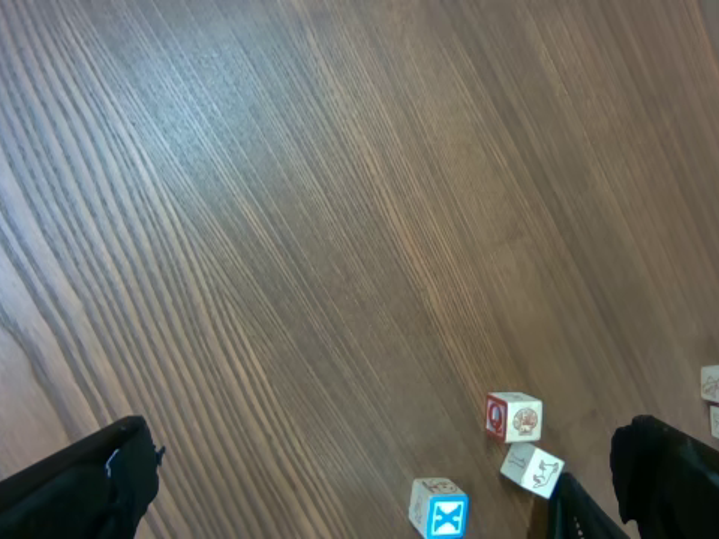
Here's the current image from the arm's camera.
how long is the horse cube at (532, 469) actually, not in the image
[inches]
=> Maybe 1.6 in.
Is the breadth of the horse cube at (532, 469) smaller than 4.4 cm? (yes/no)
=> yes
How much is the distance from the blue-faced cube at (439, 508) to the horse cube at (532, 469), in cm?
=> Just about 7.7 cm.
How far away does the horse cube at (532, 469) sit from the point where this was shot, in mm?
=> The horse cube at (532, 469) sits about 355 mm away.
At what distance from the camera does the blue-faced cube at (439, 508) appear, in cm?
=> Roughly 32.8 cm.
